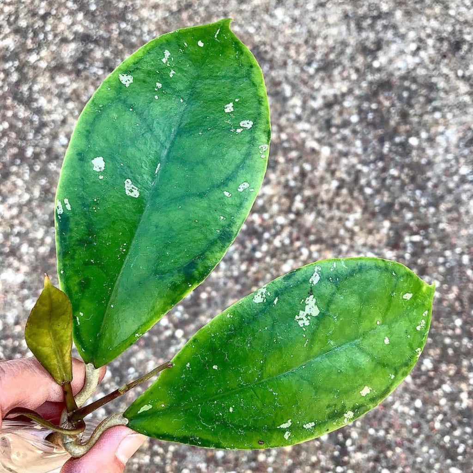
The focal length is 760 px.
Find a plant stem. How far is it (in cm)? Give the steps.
Location: (115, 393)
Edge pixels: (68, 419), (172, 363)
Size in the image = sqrt((172 - 68)^2 + (419 - 363)^2) = 118 px
Actual size ≈ 4.3 cm
Depth = focal length * actual size / size in the image = 760 * 4.3 / 118 = 27.7 cm
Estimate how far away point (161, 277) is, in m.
0.28
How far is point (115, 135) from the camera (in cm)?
27.5
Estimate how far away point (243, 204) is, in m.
0.28
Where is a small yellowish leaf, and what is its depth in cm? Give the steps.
Location: (52, 332)
Edge pixels: (45, 275), (57, 383)
Size in the image = sqrt((57 - 45)^2 + (383 - 275)^2) = 109 px
Actual size ≈ 3.7 cm
Depth = focal length * actual size / size in the image = 760 * 3.7 / 109 = 25.8 cm
